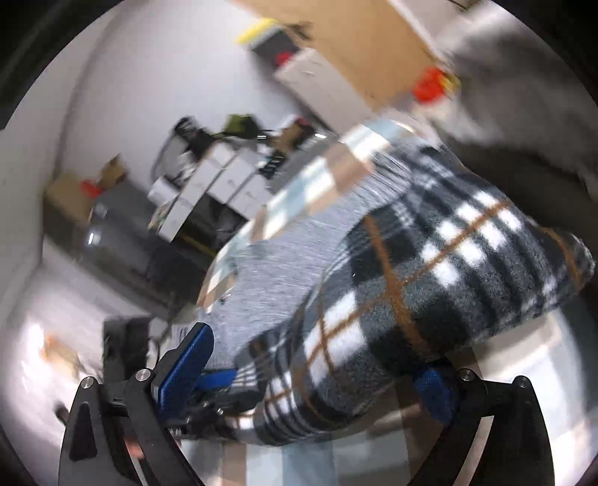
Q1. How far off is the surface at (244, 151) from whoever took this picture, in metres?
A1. about 1.353 metres

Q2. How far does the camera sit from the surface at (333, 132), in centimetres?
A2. about 121.3 centimetres

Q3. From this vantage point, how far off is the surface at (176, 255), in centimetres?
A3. about 179.6 centimetres

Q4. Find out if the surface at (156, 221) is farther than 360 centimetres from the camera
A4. no

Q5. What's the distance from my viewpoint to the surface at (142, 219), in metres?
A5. about 1.629 metres

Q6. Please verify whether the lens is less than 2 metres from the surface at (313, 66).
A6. yes

